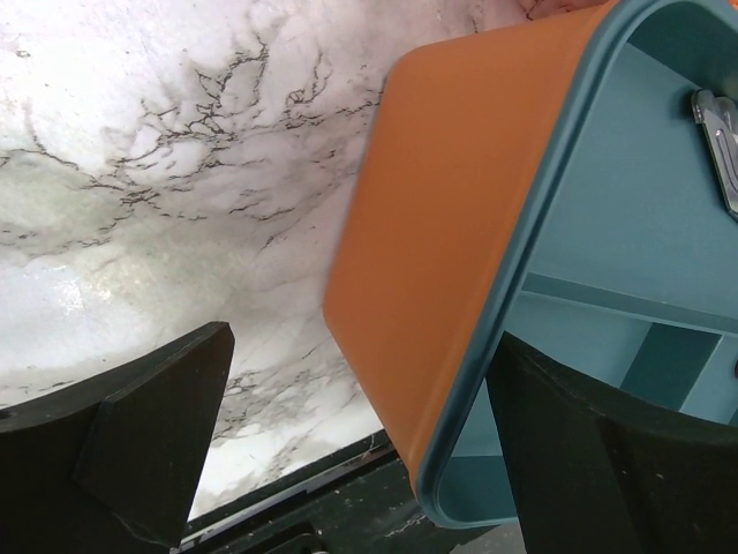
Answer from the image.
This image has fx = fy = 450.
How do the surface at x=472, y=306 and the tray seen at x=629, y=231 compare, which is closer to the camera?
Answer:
The surface at x=472, y=306
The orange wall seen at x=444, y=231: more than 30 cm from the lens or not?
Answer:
No
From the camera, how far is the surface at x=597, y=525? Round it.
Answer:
About 7 cm
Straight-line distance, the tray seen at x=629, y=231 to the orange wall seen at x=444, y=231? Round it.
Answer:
About 7 cm
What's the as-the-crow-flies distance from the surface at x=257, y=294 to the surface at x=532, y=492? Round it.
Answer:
About 16 cm
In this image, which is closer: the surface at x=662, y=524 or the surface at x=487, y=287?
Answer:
The surface at x=662, y=524
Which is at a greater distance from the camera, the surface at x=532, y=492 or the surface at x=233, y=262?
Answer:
The surface at x=233, y=262
